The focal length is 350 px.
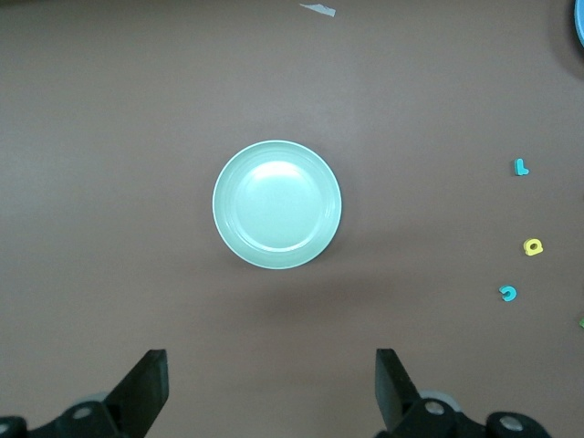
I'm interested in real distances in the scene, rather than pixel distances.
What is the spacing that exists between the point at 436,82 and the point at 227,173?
0.345 meters

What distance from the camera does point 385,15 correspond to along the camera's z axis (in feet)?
1.705

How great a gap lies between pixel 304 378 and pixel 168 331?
0.244 metres

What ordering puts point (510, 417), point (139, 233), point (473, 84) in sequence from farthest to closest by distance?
point (139, 233)
point (473, 84)
point (510, 417)

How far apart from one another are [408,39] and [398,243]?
308 millimetres

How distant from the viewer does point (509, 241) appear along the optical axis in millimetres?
559

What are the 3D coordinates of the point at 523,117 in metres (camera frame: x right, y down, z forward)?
(0.347, -0.161, 0.533)

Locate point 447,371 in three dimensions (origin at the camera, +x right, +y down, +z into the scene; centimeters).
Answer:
(25.6, 25.0, 58.9)

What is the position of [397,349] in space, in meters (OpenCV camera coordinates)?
(0.171, 0.210, 0.587)

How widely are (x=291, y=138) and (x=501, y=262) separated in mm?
389

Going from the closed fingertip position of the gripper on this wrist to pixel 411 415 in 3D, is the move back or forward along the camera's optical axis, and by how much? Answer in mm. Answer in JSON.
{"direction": "back", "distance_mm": 62}

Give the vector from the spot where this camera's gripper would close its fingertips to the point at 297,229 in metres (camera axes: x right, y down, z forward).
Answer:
(0.014, -0.052, 0.393)

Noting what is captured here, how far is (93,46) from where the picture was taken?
540 millimetres

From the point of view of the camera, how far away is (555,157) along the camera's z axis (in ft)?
1.768

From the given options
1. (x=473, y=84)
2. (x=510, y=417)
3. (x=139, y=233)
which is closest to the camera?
(x=510, y=417)

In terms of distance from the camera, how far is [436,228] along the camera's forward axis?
0.560 meters

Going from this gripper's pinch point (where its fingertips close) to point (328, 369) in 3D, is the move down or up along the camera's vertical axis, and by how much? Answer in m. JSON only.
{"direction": "down", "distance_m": 0.185}

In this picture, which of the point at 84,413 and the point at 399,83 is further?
the point at 399,83

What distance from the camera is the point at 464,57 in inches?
20.62

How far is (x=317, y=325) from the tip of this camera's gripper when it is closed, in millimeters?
438

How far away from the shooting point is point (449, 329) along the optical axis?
1.904 ft

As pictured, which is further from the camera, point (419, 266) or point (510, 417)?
point (419, 266)

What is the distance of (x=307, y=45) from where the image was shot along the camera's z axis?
1.735 feet

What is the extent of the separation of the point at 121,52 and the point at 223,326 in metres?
0.462

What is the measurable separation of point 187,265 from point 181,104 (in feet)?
0.843

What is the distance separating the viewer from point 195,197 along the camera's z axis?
0.565m

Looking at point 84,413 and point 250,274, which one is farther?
point 250,274
